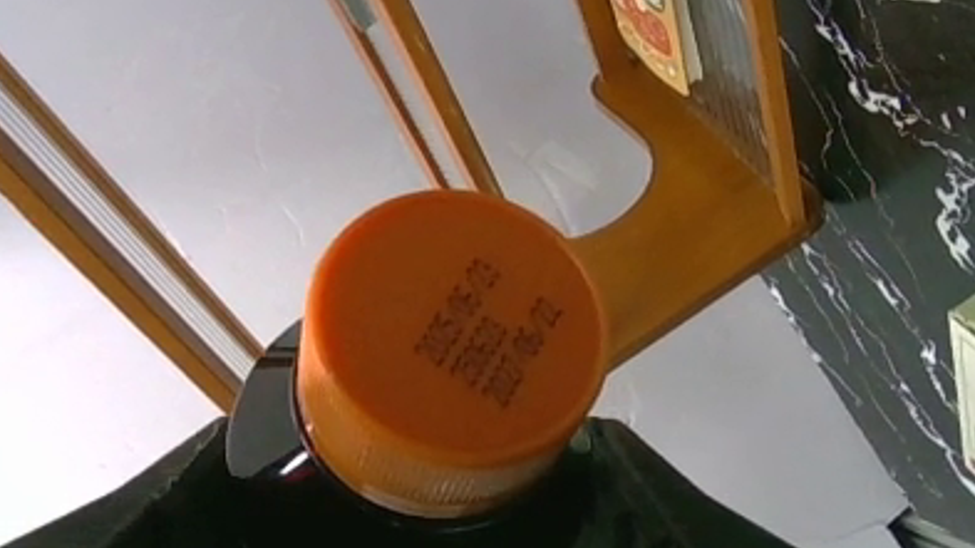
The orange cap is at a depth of 0.100 m.
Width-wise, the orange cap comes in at 0.031 m.
